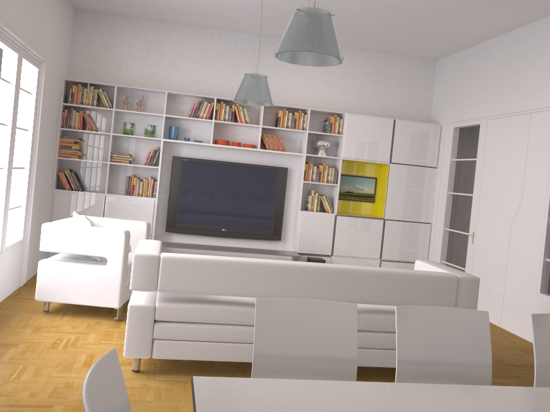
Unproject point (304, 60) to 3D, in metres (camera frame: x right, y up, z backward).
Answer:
(0.20, 1.00, -3.81)

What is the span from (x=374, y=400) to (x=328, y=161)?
646cm

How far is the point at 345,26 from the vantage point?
7173 mm

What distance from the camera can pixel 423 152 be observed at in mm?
8240

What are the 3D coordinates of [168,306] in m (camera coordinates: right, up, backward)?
(-0.74, -0.70, -3.93)

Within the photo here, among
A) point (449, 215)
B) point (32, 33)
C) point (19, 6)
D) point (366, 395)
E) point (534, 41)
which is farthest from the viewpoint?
point (449, 215)

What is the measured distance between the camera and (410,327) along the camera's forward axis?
263cm

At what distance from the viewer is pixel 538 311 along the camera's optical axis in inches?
231

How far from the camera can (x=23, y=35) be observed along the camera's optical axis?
527 cm

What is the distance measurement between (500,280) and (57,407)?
5.07 meters

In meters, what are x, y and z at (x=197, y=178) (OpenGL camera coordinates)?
(-1.09, 0.39, -7.89)

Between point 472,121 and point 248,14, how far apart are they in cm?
326

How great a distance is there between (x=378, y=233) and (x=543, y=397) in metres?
6.04

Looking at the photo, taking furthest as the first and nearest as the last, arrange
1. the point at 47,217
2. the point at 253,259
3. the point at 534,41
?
the point at 47,217
the point at 534,41
the point at 253,259

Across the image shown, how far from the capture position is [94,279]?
5.13m

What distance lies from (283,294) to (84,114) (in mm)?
4618

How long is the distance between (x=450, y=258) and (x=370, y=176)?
1.66 metres

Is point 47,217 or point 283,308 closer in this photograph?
point 283,308

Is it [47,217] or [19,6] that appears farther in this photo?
[47,217]

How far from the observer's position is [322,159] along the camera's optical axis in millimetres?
8285

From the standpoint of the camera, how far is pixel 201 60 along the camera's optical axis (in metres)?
7.95

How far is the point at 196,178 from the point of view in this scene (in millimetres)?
7889
